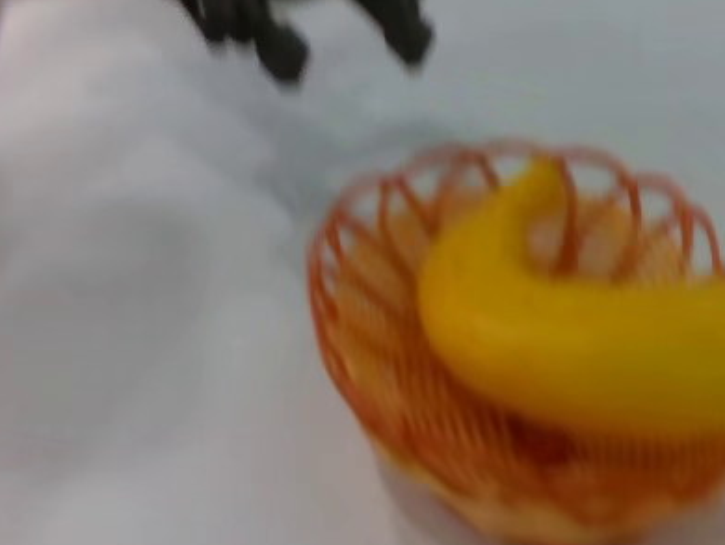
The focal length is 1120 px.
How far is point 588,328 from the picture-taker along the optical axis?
258mm

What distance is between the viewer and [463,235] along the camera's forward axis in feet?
1.107

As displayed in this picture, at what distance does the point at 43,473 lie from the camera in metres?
0.340

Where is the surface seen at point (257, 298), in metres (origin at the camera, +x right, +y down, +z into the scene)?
(-0.038, 0.010, 0.413)

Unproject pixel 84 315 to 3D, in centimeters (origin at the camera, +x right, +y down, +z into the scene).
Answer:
(-10.0, 1.5, 41.5)

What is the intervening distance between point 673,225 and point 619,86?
204 millimetres

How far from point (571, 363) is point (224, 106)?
0.355m

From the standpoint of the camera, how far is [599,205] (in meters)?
0.384

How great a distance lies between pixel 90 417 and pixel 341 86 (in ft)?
0.906

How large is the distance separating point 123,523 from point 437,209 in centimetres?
15.1

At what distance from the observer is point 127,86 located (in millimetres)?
612

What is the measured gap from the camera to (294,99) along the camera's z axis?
0.574 metres

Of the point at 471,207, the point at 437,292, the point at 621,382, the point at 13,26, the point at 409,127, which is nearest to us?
the point at 621,382

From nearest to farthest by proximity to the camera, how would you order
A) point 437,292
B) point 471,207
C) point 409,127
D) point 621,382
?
point 621,382
point 437,292
point 471,207
point 409,127

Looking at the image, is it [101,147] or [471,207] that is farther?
[101,147]

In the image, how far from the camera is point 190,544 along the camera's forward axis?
0.307 metres

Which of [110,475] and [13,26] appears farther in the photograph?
[13,26]

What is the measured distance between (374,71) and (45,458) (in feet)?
1.043

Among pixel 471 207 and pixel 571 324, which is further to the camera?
pixel 471 207

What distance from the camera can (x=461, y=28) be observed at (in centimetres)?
64.2

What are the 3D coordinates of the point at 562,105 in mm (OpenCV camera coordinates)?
(96, -81, 537)

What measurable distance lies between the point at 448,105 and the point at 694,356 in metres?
0.327

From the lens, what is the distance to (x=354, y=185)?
0.486 meters
